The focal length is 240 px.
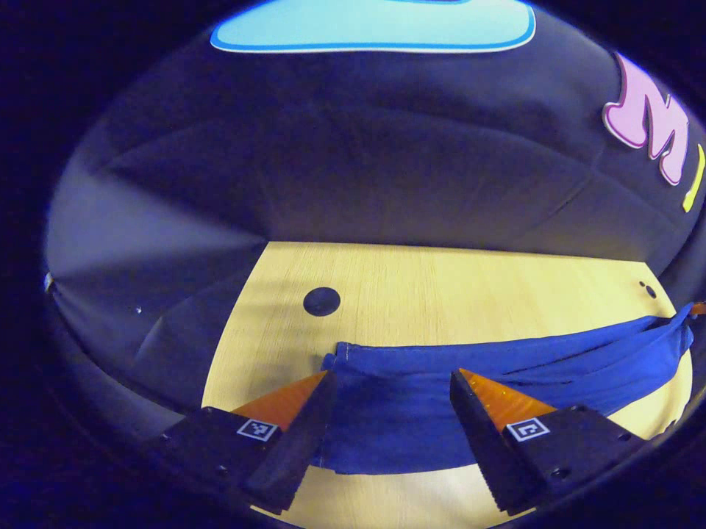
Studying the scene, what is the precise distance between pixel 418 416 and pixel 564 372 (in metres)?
0.196

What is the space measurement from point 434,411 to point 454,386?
0.094 m

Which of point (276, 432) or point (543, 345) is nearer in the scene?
point (276, 432)

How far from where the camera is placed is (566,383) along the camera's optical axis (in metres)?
0.157

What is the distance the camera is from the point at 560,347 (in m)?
0.197

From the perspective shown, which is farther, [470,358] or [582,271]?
[582,271]

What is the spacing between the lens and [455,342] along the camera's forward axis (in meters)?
0.239

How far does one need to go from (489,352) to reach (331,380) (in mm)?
187

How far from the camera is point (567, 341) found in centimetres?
20.1

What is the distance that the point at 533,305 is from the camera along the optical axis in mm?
263

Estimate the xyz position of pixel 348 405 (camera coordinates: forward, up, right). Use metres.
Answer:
(0.196, -0.159, -0.012)

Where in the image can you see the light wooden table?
[440, 286]

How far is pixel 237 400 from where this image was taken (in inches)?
7.78

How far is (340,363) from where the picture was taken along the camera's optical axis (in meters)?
0.232

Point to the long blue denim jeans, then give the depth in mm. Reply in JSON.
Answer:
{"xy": [484, 367], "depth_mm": 203}

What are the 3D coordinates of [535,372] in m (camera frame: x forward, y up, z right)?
(0.182, -0.145, 0.202)

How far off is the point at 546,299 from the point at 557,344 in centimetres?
9.5

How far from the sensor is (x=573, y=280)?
0.289 m

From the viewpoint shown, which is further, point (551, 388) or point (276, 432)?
point (551, 388)
